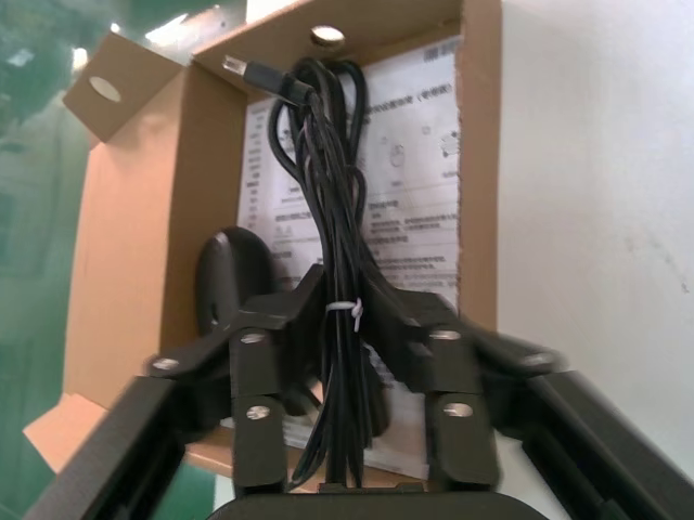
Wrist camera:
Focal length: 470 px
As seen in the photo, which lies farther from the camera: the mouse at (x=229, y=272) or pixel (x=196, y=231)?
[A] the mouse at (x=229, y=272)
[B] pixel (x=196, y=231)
B
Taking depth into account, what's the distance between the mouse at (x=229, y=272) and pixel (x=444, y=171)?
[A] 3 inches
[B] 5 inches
B
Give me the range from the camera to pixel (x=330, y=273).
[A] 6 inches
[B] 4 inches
A
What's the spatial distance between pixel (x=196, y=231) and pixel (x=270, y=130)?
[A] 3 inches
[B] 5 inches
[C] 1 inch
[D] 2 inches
A
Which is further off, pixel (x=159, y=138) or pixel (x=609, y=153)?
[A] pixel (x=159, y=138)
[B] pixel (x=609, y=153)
A
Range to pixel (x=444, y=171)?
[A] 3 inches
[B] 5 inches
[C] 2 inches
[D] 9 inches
D
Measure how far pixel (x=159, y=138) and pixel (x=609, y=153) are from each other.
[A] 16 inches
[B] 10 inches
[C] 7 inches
B
